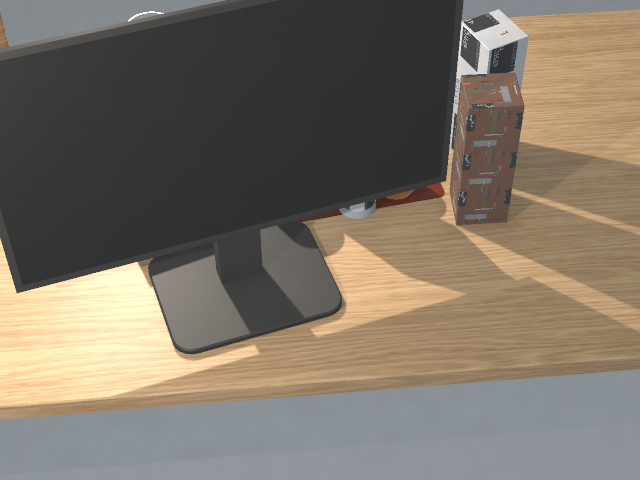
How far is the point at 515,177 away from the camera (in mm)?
1650

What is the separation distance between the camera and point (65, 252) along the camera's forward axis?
1.359m

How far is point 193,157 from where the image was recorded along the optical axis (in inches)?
52.16

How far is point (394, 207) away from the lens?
1612mm

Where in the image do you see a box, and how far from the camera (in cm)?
[485,147], 148.7 cm

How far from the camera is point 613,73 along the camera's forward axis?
1.804 meters

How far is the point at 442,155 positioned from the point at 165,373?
0.431 meters

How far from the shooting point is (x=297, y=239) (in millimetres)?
1559

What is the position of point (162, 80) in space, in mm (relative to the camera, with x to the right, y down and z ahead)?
(-164, -166, 1234)

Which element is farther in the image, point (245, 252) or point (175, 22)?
point (245, 252)

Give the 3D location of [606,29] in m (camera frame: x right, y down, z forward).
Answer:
(0.455, -0.334, 1.879)

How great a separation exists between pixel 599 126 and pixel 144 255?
2.343 ft

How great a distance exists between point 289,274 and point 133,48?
428 millimetres

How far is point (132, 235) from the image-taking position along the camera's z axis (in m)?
1.377

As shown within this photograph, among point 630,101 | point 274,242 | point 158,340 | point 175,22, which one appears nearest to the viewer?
point 175,22

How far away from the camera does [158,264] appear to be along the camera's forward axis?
1.531m

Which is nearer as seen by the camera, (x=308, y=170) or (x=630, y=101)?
(x=308, y=170)

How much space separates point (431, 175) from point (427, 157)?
0.034 m
